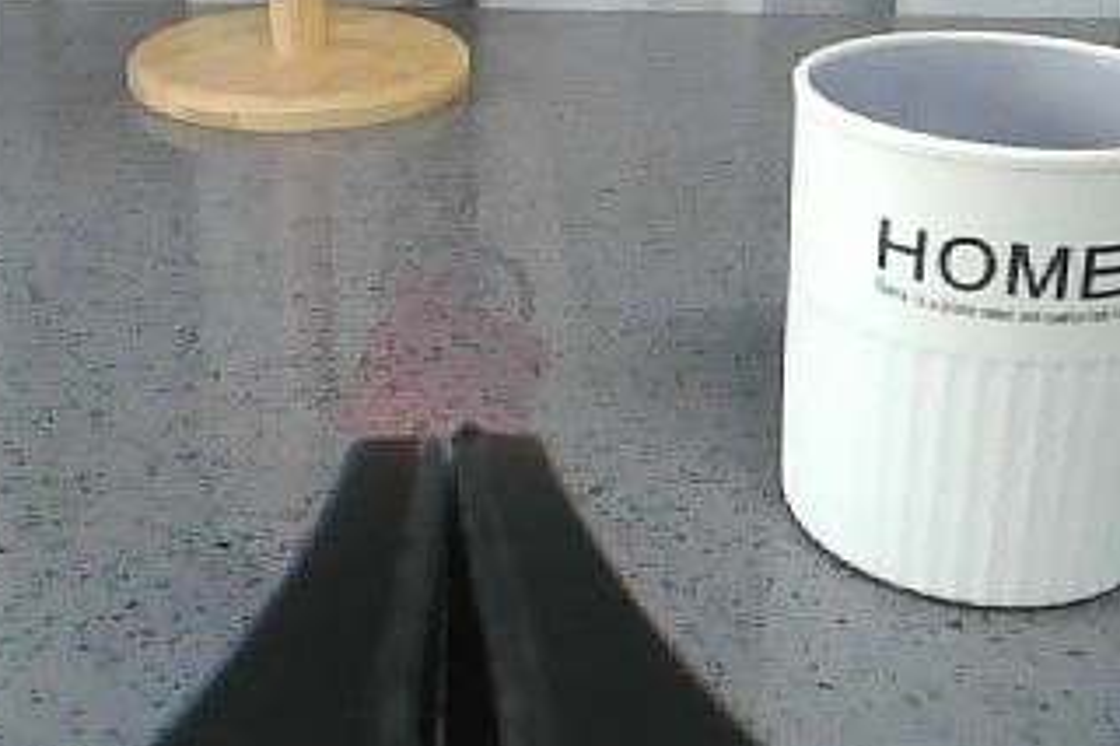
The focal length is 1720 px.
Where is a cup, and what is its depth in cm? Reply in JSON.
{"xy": [1006, 194], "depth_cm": 30.8}
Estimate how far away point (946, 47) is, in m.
0.376
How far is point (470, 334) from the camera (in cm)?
45.7
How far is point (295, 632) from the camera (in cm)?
8.6
